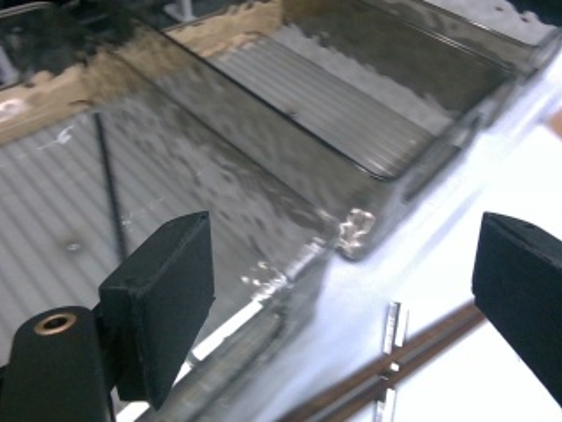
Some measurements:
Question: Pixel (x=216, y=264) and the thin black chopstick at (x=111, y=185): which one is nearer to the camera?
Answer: Pixel (x=216, y=264)

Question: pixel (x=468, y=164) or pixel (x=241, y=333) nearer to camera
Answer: Pixel (x=241, y=333)

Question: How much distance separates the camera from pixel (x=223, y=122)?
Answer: ~0.250 m

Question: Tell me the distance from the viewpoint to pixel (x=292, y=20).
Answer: ~0.395 m

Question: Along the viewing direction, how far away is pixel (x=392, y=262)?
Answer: ~0.237 m

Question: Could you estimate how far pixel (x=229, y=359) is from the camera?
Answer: ~0.141 m

